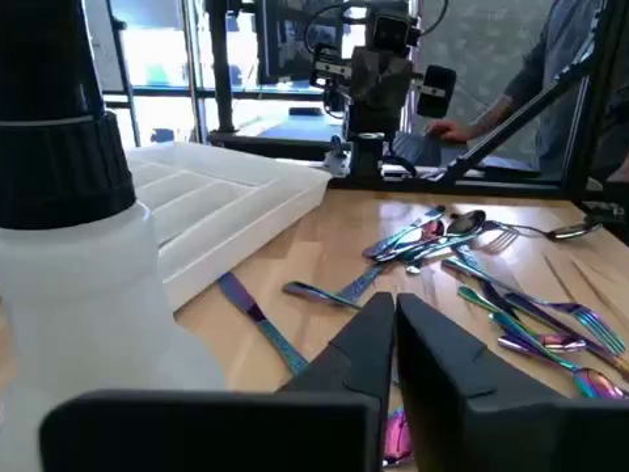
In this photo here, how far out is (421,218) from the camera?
0.628m

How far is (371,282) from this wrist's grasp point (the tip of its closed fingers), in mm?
357

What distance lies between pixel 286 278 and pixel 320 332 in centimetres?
10.5

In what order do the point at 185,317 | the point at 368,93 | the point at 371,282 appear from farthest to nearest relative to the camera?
the point at 368,93
the point at 371,282
the point at 185,317

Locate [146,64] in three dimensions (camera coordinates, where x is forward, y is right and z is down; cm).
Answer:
(325.8, -123.2, -126.2)

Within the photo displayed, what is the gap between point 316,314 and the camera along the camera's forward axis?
41.2cm

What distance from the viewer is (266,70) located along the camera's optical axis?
1140 mm

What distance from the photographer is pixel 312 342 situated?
14.66 inches

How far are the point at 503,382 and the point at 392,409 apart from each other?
0.260 meters

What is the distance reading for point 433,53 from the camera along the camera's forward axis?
2174 millimetres

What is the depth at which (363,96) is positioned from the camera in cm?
54.1

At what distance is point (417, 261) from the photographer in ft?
1.660

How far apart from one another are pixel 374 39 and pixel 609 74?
0.383 meters

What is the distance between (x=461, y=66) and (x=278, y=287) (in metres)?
2.142

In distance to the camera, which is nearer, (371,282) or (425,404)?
(425,404)

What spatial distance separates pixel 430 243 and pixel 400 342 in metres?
0.473

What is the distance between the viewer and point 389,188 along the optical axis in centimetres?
74.7

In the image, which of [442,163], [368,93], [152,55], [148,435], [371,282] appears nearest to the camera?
[148,435]

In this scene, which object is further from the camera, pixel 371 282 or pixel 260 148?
pixel 260 148

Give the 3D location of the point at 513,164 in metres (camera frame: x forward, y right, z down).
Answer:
(0.801, 0.391, -0.141)

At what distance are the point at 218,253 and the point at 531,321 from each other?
32.0 cm

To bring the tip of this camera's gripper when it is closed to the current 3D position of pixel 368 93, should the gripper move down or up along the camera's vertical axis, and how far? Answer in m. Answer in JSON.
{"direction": "up", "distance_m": 0.200}

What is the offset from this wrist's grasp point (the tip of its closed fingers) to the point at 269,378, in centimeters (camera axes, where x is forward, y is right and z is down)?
(22.7, -5.5, 9.1)

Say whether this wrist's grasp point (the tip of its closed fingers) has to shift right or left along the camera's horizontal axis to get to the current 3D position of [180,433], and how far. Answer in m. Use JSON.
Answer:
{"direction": "left", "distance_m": 0.032}

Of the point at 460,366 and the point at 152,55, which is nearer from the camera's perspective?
the point at 460,366

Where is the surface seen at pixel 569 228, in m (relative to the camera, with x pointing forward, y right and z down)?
(0.577, 0.367, -0.011)

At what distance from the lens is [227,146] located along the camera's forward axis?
1.273m
